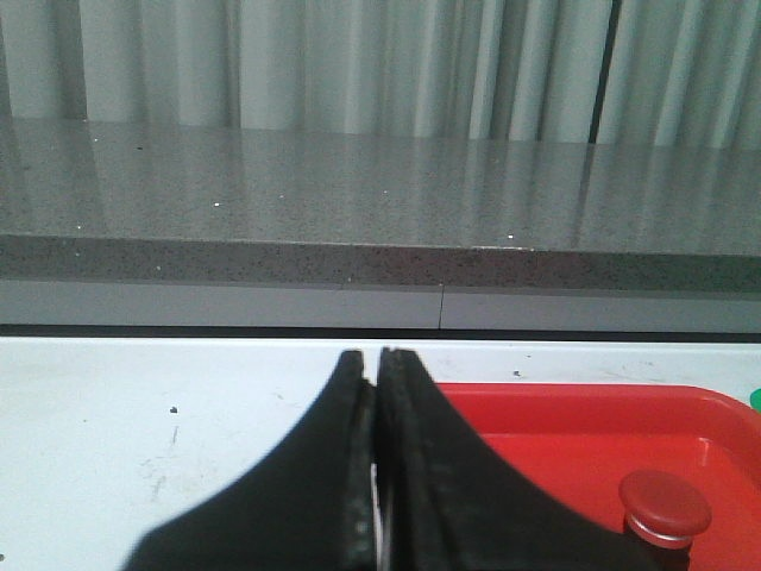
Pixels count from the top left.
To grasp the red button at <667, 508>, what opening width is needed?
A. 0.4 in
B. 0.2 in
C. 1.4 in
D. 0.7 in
C
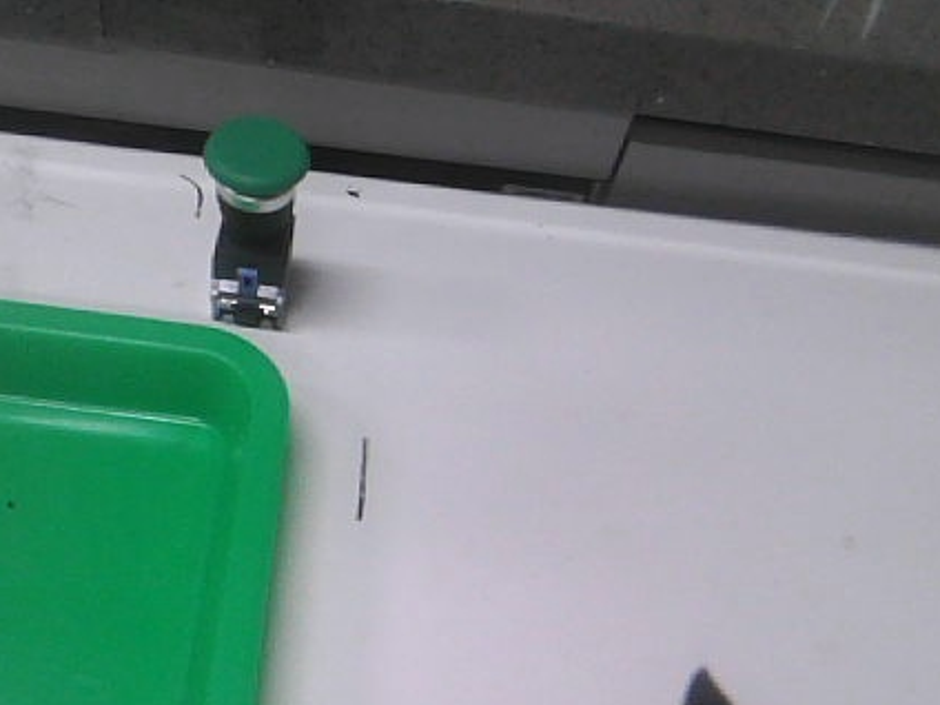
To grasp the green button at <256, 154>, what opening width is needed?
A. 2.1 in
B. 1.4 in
B
